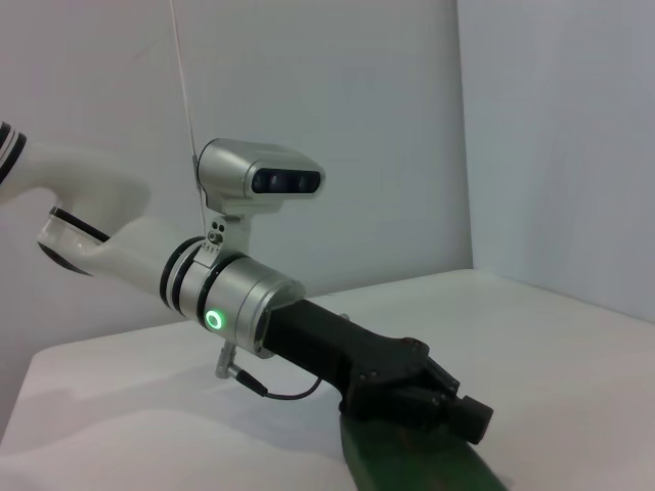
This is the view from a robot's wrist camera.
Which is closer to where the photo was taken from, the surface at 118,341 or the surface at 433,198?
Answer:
surface at 118,341
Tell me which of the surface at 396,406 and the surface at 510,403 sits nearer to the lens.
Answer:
surface at 396,406
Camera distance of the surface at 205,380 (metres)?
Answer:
0.61
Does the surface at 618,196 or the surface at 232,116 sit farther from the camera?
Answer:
surface at 232,116
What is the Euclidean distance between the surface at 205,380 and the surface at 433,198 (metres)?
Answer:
0.45
